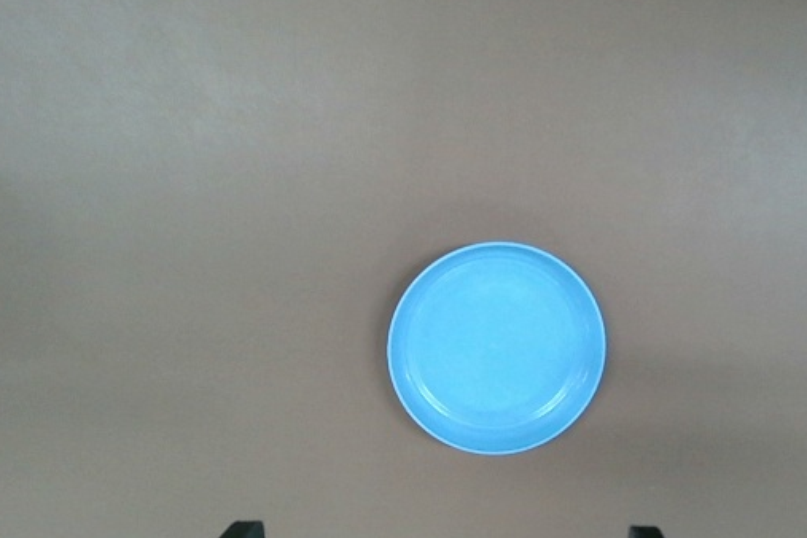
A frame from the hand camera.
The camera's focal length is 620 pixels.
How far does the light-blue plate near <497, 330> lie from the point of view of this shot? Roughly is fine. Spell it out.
Fifty-seven centimetres.
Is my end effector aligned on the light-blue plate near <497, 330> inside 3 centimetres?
Yes.
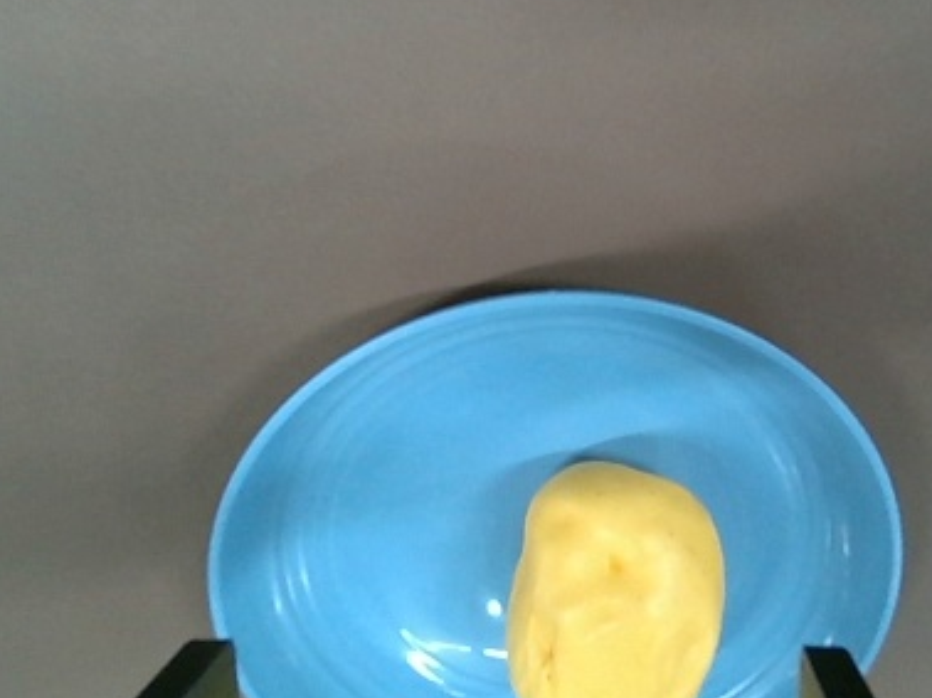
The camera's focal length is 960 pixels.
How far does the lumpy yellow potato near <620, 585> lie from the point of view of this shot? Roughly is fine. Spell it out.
Twenty-five centimetres.
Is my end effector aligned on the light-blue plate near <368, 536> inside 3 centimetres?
No.
